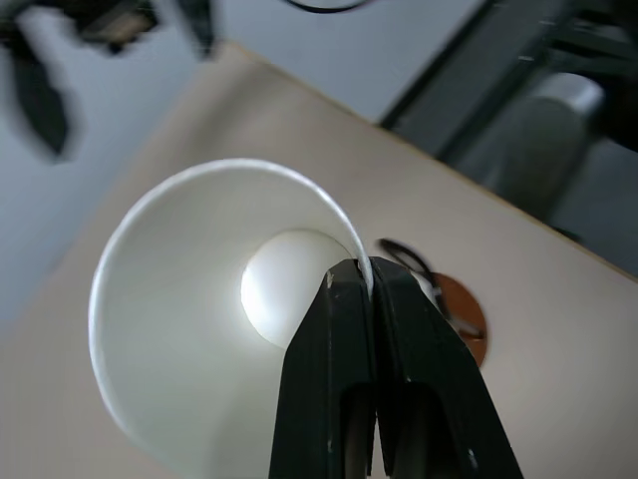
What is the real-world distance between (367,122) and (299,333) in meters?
0.384

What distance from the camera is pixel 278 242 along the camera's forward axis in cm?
14.3

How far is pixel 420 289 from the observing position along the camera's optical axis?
0.242 ft

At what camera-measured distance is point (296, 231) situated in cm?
14.1

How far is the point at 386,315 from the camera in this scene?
0.069 meters

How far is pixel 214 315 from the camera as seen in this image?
13.6cm

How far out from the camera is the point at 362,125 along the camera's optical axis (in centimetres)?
41.8

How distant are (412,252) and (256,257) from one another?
220 millimetres

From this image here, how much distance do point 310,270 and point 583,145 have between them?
1.393 ft

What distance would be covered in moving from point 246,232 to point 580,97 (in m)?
0.409

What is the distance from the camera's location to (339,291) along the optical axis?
74mm

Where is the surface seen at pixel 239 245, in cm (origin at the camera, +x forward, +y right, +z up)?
(13.8, -2.8, -0.2)

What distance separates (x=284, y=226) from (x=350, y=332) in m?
0.077

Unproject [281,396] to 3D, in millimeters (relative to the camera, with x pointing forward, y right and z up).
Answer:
(60, -6, -24)

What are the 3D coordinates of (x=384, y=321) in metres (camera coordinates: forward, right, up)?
(0.069, 0.011, -0.014)

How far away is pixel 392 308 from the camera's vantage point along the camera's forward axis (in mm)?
69

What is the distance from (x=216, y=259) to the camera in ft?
0.441

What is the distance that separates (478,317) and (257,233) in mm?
234
